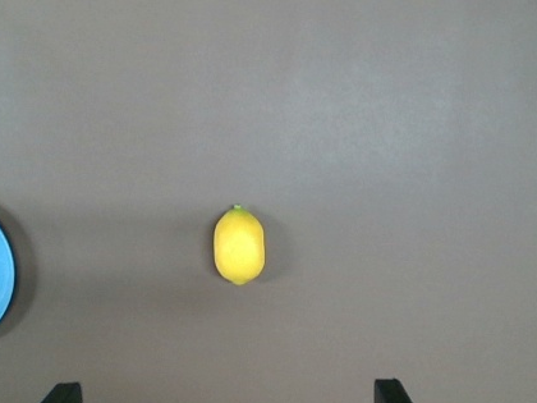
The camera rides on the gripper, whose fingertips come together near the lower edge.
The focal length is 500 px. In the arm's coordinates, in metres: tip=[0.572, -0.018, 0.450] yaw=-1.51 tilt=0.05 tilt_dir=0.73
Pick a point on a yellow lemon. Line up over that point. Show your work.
Yellow lemon: pixel (239, 246)
Going straight down, the gripper lands at: (260, 232)
Error right in the image ≈ -0.022 m
Error up in the image ≈ -0.014 m
Image right, in the arm's axes = (cos(yaw), sin(yaw)) = (cos(-1.51), sin(-1.51)) = (0.061, -0.998)
Image up, in the arm's axes = (-sin(yaw), cos(yaw)) = (0.998, 0.061)
Move = error right × image right + error up × image up = -0.022 × (0.061, -0.998) + (-0.014) × (0.998, 0.061) = (-0.015, 0.021) m
Goal = tip + move = (0.572, -0.018) + (-0.015, 0.021) = (0.557, 0.003) m
Distance to move = √((-0.015)² + 0.021²) = 0.026 m
Lined up before moving (within 0.02 m)? 0.026 ≥ 0.02, so no
